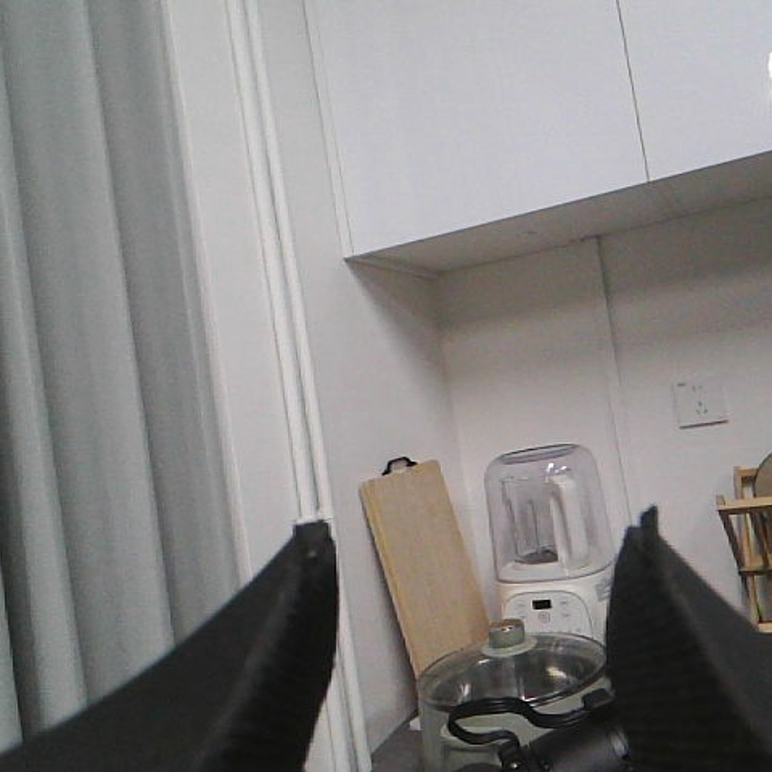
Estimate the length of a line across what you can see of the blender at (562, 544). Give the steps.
Real size ≈ 19.6 cm
Edges: (493, 554), (609, 538)
Size in the image = √((609 − 493)² + (554 − 538)²) = 117 px
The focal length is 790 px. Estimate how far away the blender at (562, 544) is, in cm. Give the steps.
Depth = focal length × real size / size in the image = 790 × 19.6 / 117 = 132.3 cm
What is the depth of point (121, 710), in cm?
6.7
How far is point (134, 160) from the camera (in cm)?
89.1
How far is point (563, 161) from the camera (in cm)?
114.9
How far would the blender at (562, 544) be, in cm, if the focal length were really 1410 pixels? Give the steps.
Depth = focal length × real size / size in the image = 1410 × 19.6 / 117 = 236.2 cm
